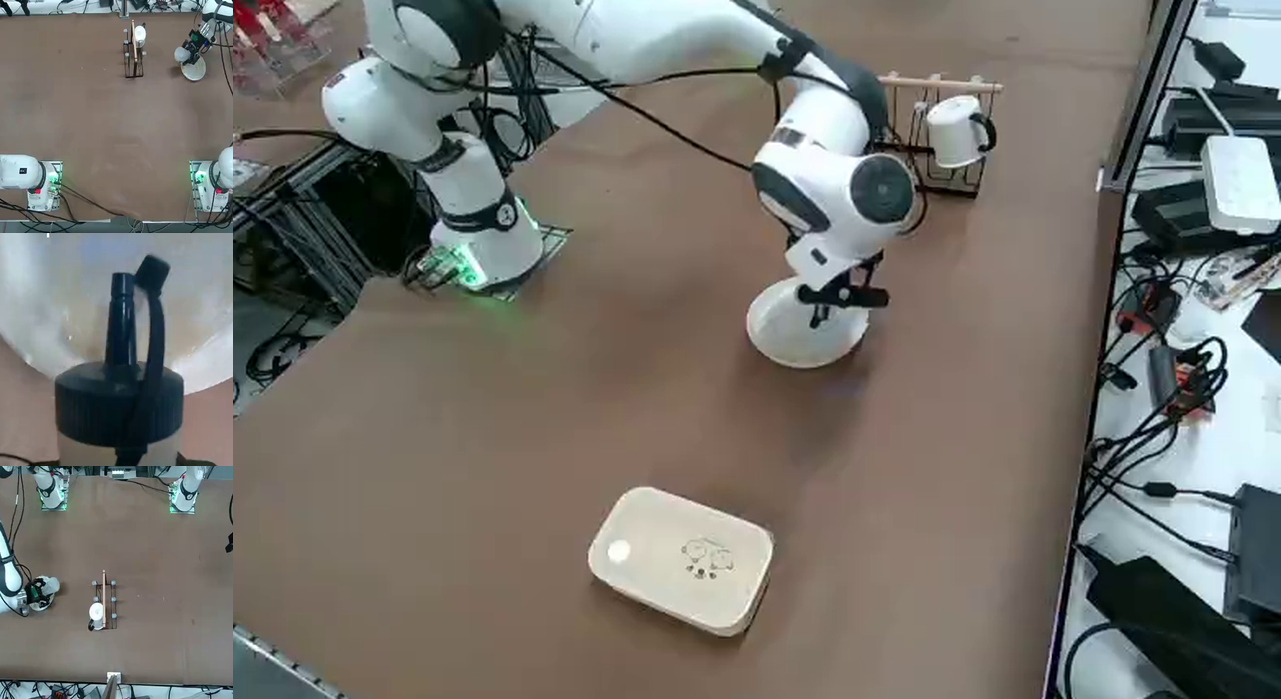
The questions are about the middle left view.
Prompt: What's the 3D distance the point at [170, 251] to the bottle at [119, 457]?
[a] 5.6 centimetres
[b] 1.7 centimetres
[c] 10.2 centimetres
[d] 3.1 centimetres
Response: [c] 10.2 centimetres

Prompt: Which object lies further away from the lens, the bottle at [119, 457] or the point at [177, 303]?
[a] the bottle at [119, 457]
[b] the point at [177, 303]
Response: [b] the point at [177, 303]

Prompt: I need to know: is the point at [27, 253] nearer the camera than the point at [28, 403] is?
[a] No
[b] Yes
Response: [b] Yes

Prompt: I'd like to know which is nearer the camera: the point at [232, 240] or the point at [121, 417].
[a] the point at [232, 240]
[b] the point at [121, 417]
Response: [b] the point at [121, 417]

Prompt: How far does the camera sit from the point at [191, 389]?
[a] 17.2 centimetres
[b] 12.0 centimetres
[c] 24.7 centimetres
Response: [a] 17.2 centimetres

